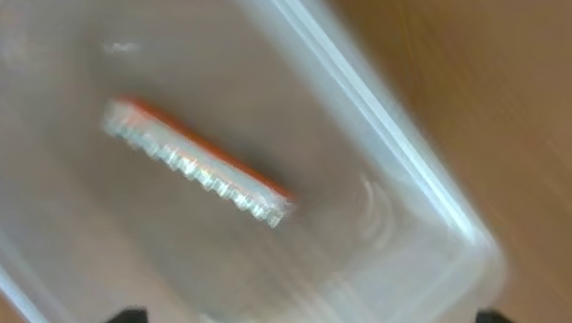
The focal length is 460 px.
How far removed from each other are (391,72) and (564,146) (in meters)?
0.129

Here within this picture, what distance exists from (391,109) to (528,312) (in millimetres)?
171

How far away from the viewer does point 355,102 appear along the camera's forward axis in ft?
1.006

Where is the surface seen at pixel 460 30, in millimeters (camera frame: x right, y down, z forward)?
(116, -87, 303)

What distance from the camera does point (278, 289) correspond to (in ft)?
1.036

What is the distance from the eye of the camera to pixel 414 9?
30.2cm

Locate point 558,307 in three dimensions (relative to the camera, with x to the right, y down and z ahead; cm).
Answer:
(19.0, 10.2, 31.3)

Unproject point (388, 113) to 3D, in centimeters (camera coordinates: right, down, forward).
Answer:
(6.9, -3.2, 30.7)

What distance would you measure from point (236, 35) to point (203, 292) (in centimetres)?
17.4

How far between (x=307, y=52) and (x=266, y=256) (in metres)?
0.139

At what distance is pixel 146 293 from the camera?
31.8 centimetres

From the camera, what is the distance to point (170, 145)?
31.0 cm

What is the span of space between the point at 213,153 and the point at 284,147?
4.8 centimetres

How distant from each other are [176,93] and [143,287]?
133mm

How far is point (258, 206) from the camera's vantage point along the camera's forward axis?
1.025ft

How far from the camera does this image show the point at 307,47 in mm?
305

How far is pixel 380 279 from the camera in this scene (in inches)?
12.37

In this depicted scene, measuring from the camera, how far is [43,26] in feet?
1.008
